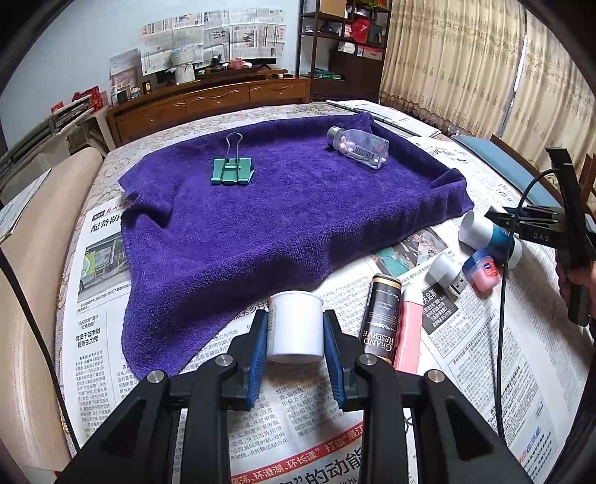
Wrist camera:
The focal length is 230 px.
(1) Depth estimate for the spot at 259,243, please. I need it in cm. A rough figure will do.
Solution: Roughly 17 cm
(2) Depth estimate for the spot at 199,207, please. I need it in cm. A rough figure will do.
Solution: Roughly 20 cm
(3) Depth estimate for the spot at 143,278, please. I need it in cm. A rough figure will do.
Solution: Roughly 11 cm
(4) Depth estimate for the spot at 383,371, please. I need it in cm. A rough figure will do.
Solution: Roughly 7 cm
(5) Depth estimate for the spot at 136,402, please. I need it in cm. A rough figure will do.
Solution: Roughly 5 cm
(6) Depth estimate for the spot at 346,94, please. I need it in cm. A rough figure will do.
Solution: Roughly 206 cm
